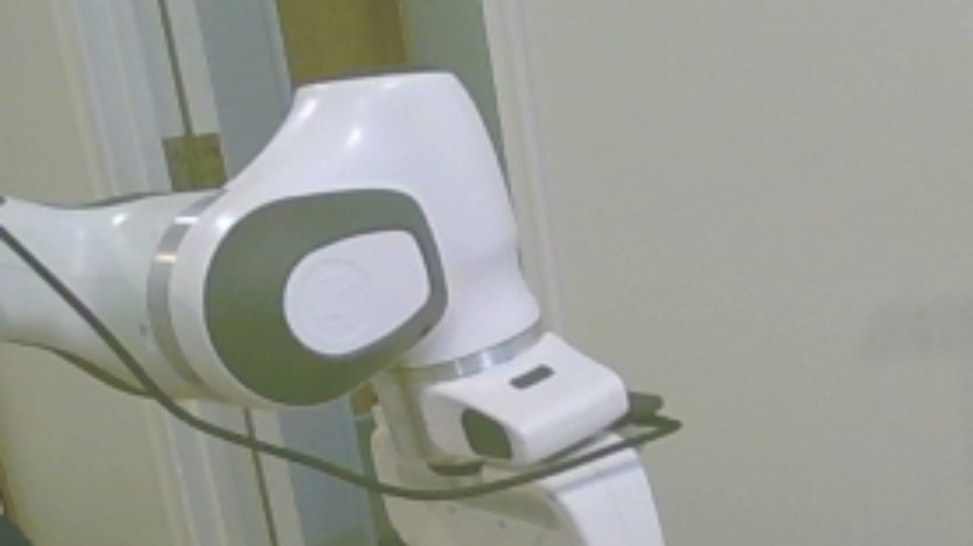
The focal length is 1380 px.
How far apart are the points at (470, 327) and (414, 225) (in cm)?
6.2
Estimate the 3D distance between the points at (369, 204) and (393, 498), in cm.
22.5
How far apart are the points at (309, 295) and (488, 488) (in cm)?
16.0
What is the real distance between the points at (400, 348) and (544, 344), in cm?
9.2
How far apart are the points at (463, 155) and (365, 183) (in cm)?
5.1
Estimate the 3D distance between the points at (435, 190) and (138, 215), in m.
0.14
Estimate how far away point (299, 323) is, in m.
0.55
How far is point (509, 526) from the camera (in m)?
0.67
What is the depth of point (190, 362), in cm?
56.7
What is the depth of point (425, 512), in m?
0.73
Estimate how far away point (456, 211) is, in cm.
61.0
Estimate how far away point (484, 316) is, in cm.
63.0
